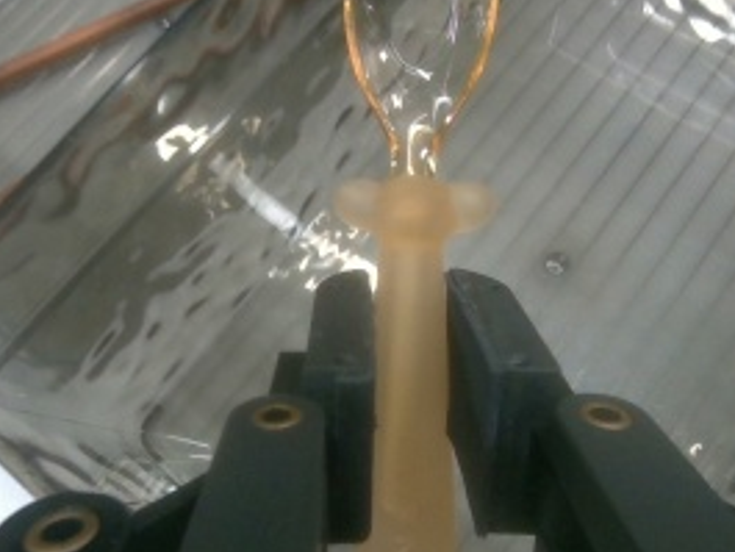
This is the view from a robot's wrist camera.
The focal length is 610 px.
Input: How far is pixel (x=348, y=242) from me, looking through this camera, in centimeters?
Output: 20.6 cm
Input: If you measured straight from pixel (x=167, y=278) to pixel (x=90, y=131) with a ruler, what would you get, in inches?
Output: 1.8 in
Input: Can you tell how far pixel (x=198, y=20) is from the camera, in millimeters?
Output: 153 mm
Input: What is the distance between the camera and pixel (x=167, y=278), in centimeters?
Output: 17.0 cm
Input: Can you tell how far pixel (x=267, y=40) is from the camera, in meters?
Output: 0.175 m
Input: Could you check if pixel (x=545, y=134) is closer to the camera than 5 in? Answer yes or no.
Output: no
